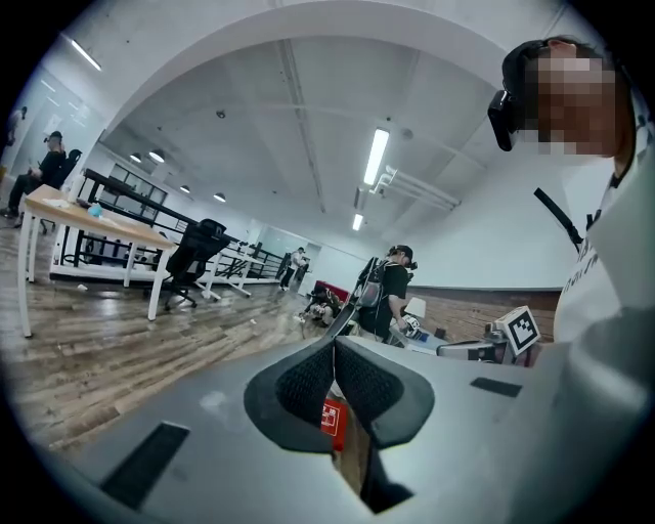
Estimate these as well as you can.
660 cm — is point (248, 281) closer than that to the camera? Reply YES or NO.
YES
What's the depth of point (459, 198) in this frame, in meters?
2.012 m or so.
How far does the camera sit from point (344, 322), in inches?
It's roughly 46.6 in from the lens.
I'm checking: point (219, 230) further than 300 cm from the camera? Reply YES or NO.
NO
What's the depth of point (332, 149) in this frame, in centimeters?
It's roughly 278.8 cm from the lens.
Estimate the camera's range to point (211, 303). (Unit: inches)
Estimated at 74.2 in.
